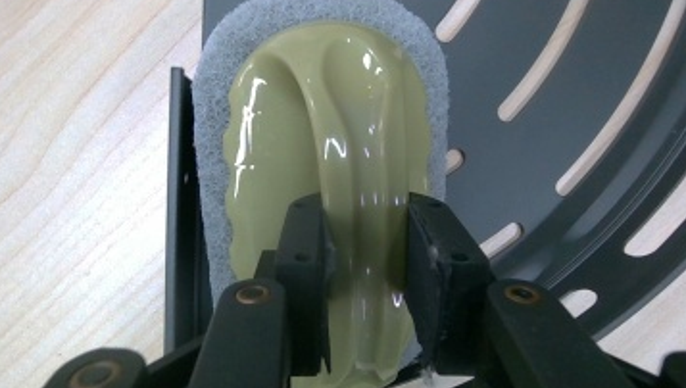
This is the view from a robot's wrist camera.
**Question:** depth from camera for the grey tray at (590, 95)
Roughly is fine. Tell me briefly.
**Answer:** Around 18 cm.

**Question:** Checking: how far is the grey tray at (590, 95) from point (637, 154)? Roughly is fine. Tell me briefly.
**Answer:** 3 cm

**Question:** What depth would a depth sensor at the camera report for point (429, 16)? Roughly is fine. Tell me briefly.
**Answer:** I'd say 16 cm.

**Question:** Depth of point (571, 271) from the viewer? Roughly is fine. Tell me briefly.
**Answer:** Approximately 18 cm.

**Question:** Could you estimate how far point (521, 121) is from the camera? Roughly is fine. Tell me briefly.
**Answer:** I'd estimate 17 cm.

**Question:** Estimate the distance from the camera to point (41, 58). Roughly is fine. Tell me briefly.
**Answer:** That's 15 cm.

**Question:** How far back from the lens is point (49, 164)? Roughly is fine. Tell me briefly.
**Answer:** Point (49, 164) sits about 15 cm away.

